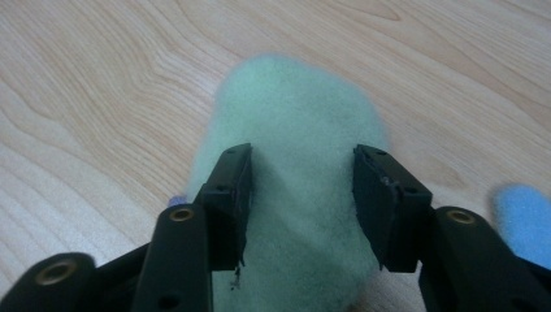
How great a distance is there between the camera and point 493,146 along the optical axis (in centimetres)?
12.2

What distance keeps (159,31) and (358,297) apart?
15.4cm

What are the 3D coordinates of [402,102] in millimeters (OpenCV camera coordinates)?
(59, -25, 131)

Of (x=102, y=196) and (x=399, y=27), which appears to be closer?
(x=102, y=196)

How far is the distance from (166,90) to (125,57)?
31 mm

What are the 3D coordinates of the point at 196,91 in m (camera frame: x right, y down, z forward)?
(-0.037, -0.030, 0.134)

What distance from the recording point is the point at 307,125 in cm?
9.8

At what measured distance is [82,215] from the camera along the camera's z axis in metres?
0.113

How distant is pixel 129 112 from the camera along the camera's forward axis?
0.428ft

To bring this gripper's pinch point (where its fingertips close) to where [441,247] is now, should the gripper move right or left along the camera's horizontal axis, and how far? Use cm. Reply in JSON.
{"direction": "right", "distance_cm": 2.7}

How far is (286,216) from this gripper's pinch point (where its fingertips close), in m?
0.023

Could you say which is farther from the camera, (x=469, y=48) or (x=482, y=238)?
(x=469, y=48)

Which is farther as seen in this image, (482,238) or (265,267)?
(265,267)

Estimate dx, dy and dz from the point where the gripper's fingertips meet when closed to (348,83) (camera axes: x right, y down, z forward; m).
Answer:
(0.026, -0.041, 0.022)

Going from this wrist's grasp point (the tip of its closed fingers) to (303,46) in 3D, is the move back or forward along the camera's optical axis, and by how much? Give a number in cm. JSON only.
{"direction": "forward", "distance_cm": 3.1}

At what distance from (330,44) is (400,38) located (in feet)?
0.121

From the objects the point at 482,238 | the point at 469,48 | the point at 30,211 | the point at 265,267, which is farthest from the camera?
the point at 469,48

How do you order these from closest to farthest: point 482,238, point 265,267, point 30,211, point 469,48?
1. point 482,238
2. point 265,267
3. point 30,211
4. point 469,48

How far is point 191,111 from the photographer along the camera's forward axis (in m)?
0.130

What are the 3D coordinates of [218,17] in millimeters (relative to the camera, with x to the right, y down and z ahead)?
(-30, -74, 152)

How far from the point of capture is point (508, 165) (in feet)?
0.389

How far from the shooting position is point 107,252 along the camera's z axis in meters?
0.108

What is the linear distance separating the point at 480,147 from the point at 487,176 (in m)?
0.013

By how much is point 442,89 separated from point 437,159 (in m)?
0.037

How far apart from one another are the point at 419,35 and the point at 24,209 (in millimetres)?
199

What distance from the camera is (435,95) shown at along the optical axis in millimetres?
132

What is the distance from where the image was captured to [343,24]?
0.149 meters
